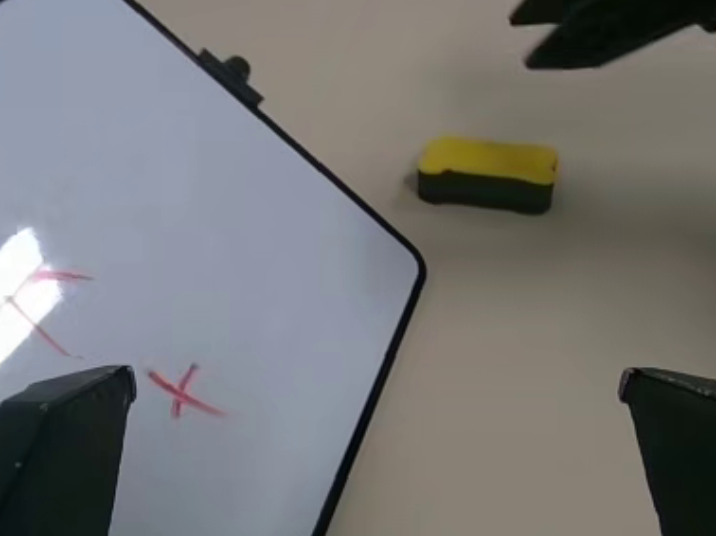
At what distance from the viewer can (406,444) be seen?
0.860 feet

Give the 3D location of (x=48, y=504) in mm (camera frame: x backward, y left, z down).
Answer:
(-68, 30, 23)

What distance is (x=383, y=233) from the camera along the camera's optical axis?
0.345 meters

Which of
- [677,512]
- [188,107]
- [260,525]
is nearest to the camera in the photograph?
[677,512]

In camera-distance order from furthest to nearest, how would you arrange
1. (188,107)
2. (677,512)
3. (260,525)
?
(188,107)
(260,525)
(677,512)

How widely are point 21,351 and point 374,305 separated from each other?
0.487ft

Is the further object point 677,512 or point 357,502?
point 357,502

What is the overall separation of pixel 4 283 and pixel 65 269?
0.79 inches

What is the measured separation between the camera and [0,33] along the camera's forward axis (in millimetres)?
260

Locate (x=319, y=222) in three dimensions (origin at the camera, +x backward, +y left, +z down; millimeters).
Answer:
(-323, 17, -19)

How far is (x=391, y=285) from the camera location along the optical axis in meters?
0.327

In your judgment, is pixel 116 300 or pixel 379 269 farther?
pixel 379 269

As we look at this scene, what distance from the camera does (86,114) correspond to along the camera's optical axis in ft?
0.882

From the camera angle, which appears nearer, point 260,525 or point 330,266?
point 260,525

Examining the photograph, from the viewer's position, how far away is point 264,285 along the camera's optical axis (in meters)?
0.283

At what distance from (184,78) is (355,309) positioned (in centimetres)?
11.8

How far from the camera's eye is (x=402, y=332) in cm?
31.1

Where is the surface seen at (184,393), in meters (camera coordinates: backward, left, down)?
(-0.235, 0.055, 0.040)

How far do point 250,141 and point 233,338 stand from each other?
9.9 centimetres

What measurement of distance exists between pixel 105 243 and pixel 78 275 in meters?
0.018

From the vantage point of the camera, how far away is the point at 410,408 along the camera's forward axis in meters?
0.277

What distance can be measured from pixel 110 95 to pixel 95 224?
0.060 metres

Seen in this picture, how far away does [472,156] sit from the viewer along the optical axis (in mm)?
387
